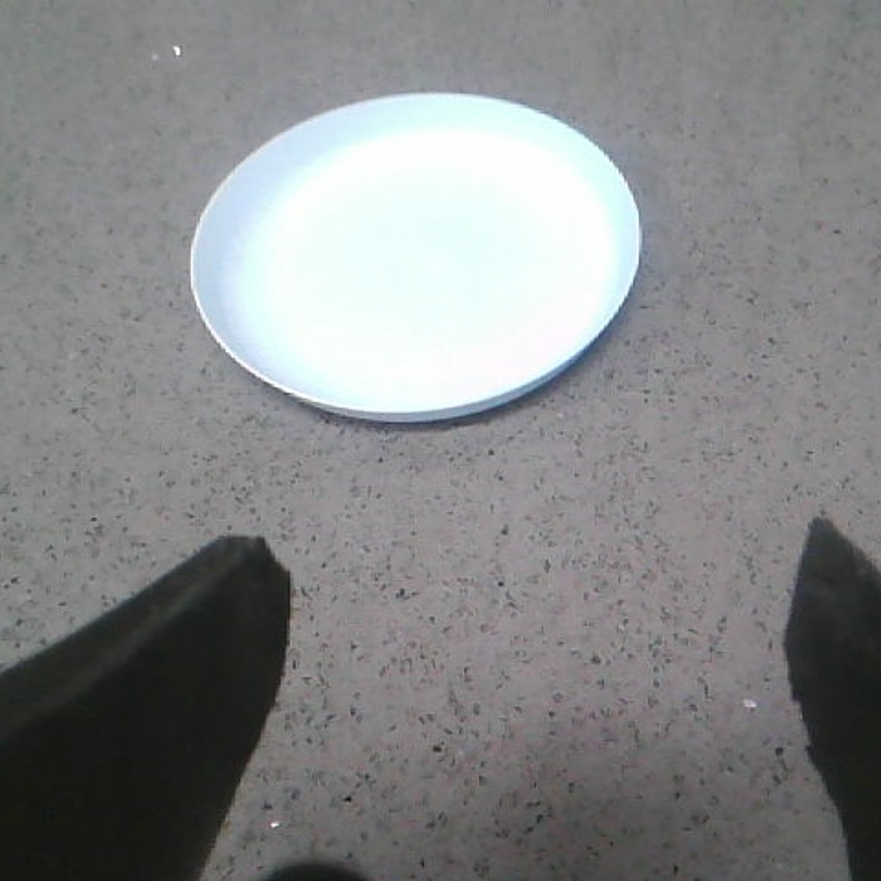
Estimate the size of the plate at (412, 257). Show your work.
Physical size: about 18.0 cm
Edge pixels: (191, 257), (637, 257)
Apparent size = 637 - 191 = 446 px
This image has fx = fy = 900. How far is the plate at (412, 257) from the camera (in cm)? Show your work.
Distance from the camera = focal length * physical size / apparent size = 900 * 18.0 / 446 = 36.3 cm
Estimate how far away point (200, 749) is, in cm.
9.2
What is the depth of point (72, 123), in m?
0.45
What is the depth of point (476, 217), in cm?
40.5
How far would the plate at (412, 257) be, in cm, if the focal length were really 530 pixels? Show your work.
Distance from the camera = focal length * physical size / apparent size = 530 * 18.0 / 446 = 21.4 cm
